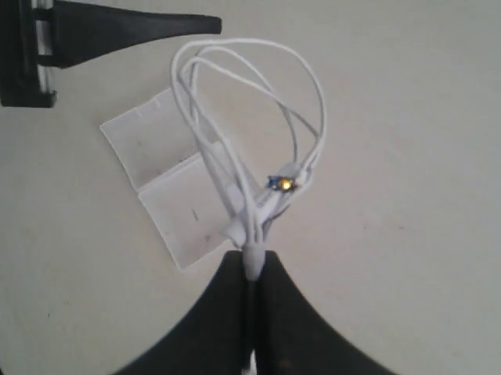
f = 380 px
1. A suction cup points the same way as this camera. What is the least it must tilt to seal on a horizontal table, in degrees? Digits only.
23
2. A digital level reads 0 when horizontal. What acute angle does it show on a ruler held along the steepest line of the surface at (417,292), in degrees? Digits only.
0
